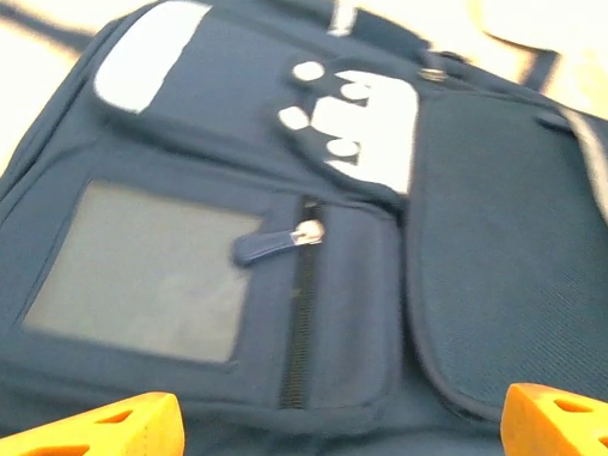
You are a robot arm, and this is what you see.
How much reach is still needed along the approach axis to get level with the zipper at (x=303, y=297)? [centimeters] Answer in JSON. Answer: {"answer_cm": 9.9}
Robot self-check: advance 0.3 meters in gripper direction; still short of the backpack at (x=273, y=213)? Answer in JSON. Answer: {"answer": false}
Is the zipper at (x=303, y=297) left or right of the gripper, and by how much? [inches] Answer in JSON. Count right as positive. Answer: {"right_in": -0.7}
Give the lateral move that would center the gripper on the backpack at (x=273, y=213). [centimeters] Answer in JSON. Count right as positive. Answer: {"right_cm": -3.3}
